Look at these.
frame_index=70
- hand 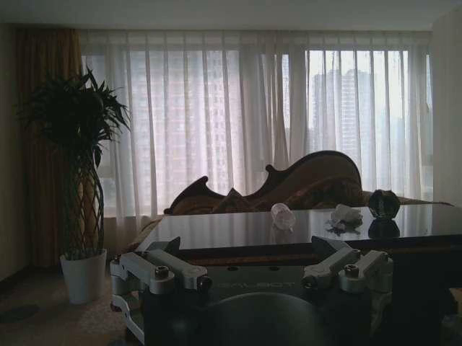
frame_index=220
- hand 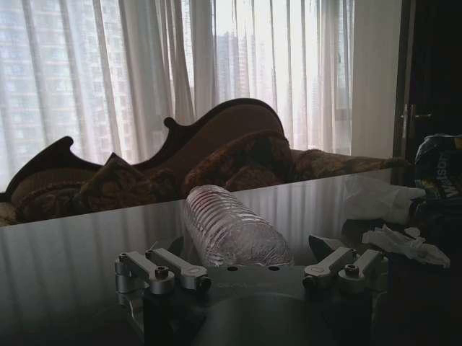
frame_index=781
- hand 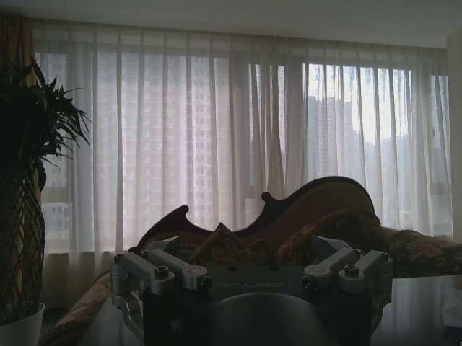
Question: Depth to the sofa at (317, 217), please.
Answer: 1.87 meters or so.

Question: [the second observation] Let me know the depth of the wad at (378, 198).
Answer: I'd estimate 0.36 meters.

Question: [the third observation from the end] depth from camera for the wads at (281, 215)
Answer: Roughly 0.87 meters.

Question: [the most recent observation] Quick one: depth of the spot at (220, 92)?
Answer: Roughly 2.50 meters from the viewpoint.

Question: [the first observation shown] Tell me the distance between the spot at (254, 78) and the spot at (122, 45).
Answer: approx 1.37 meters

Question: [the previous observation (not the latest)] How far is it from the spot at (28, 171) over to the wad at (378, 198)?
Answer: My estimate is 1.60 meters.

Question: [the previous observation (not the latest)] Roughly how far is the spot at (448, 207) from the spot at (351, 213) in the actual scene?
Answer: 0.14 meters

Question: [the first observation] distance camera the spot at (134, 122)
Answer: Around 2.88 meters.

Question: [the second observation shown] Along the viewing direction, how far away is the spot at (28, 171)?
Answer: I'd say 1.41 meters.

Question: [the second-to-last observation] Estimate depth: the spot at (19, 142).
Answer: Its depth is about 1.88 meters.

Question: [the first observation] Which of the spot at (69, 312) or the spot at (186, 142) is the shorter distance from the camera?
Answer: The spot at (69, 312) is closest.

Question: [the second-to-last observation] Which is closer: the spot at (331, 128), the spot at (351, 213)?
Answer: Pretty sure it's the spot at (351, 213).

